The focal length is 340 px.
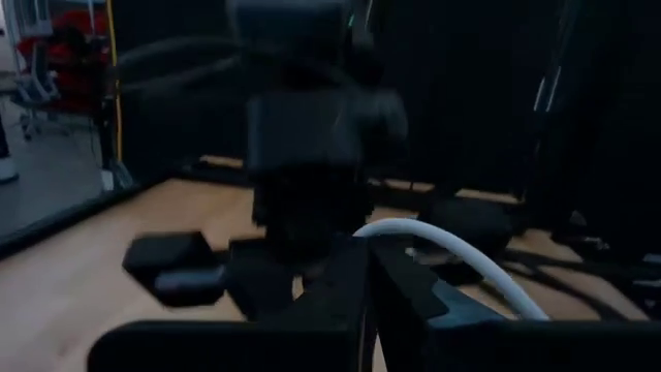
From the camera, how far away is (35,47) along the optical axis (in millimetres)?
3057

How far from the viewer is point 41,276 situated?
0.35m

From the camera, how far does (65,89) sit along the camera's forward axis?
3.13 metres

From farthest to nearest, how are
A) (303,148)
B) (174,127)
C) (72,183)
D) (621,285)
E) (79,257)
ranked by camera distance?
(72,183), (174,127), (621,285), (79,257), (303,148)

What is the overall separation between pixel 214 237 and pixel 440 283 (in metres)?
0.45

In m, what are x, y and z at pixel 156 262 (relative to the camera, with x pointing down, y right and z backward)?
(0.036, -0.087, -0.164)

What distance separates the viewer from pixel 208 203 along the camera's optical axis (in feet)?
1.92

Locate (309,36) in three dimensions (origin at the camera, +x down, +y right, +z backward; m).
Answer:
(-0.074, -0.012, -0.163)

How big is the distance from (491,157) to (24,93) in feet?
13.51

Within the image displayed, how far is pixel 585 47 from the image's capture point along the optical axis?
0.60 m

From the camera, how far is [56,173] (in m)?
2.72

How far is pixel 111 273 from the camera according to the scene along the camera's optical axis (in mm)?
371

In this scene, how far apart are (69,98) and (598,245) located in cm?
404.0

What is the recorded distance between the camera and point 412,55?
752mm

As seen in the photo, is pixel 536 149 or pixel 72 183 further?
pixel 72 183

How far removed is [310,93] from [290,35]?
0.03 m

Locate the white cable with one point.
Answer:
(407, 226)

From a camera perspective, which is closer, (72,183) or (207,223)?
(207,223)
